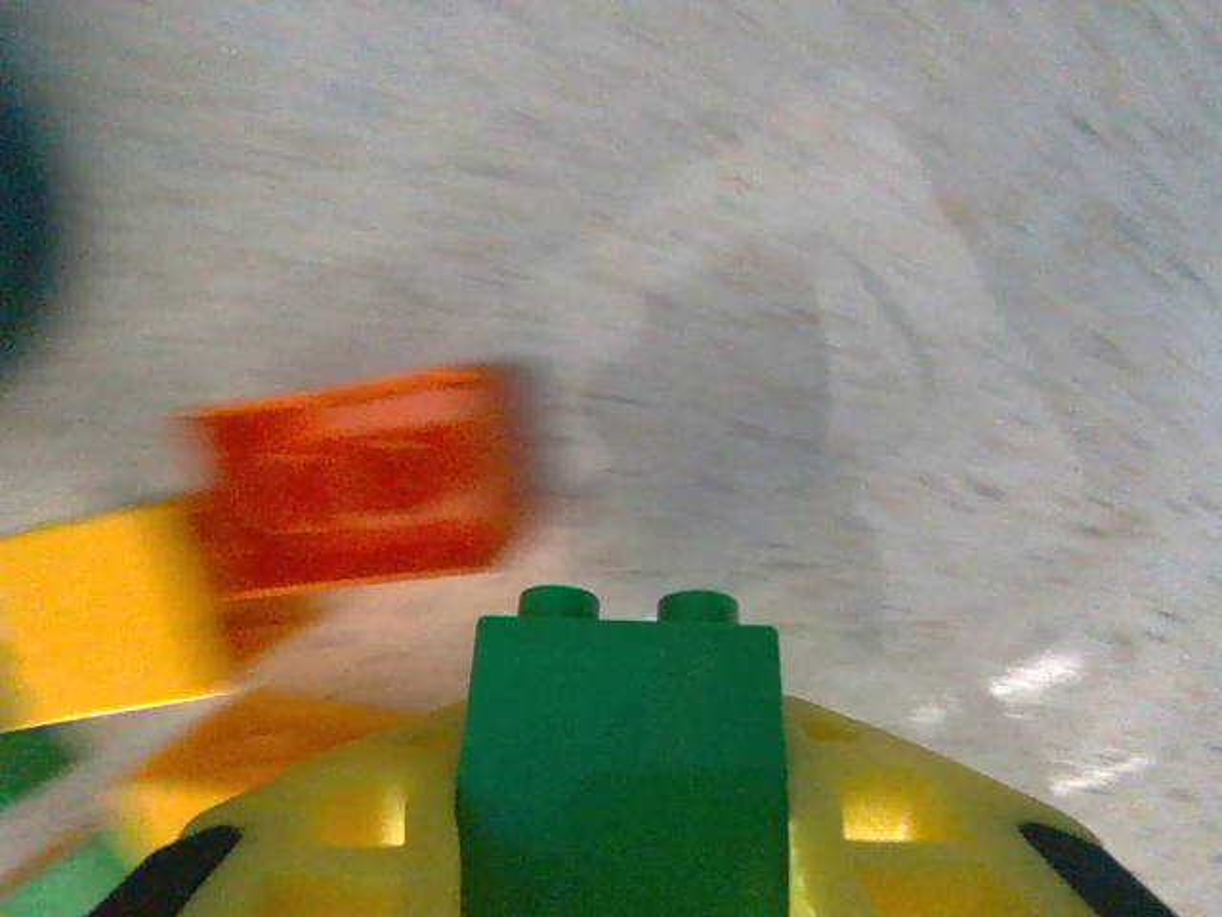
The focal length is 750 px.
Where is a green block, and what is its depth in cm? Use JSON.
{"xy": [621, 768], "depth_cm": 7.0}
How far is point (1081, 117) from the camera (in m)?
0.112
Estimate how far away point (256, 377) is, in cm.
13.9
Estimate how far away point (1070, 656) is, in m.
0.125
